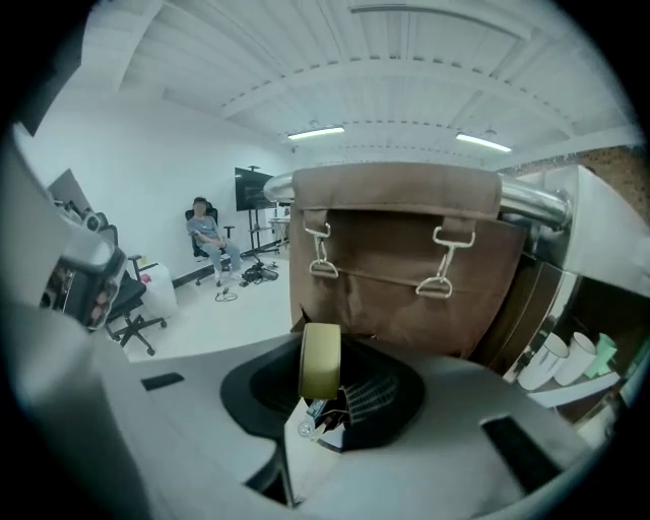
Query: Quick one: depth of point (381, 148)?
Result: About 3374mm
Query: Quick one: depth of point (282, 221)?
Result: About 3516mm
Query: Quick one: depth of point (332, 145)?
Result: About 3597mm
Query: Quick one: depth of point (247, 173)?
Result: About 2663mm
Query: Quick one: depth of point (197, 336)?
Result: About 1176mm
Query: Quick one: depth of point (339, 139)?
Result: About 3281mm
